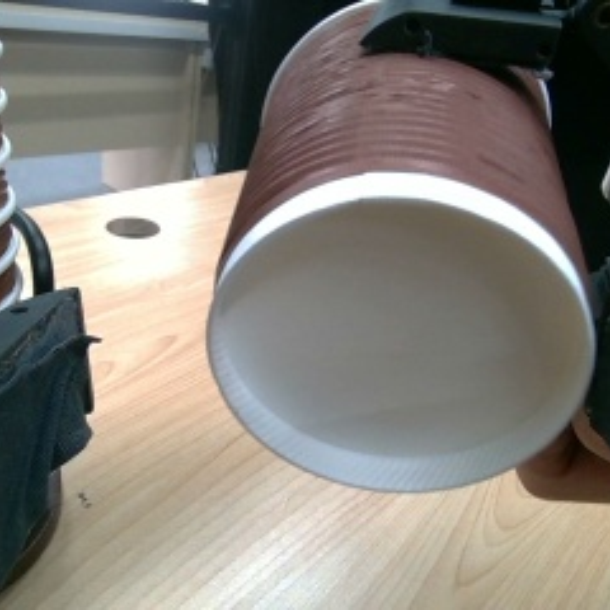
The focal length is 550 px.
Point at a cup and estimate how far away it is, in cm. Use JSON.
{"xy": [400, 324], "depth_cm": 8.5}
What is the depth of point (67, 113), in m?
1.651
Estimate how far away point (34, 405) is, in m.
0.077
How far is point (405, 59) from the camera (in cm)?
11.1
